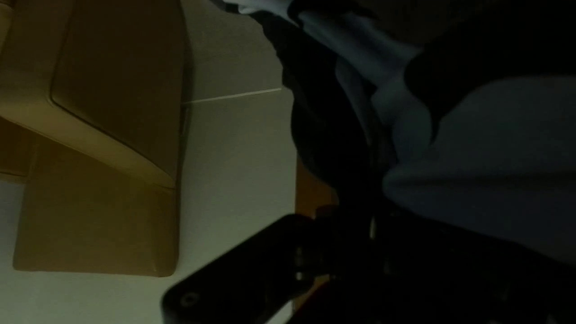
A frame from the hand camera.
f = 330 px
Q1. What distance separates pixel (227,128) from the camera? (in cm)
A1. About 119.6 centimeters

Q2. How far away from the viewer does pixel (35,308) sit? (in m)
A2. About 1.090 meters

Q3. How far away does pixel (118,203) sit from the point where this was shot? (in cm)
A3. About 104.2 centimeters

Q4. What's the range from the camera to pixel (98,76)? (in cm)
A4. About 62.6 centimeters

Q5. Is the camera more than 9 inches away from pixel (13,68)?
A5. Yes

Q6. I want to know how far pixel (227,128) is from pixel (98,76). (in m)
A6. About 0.588 meters

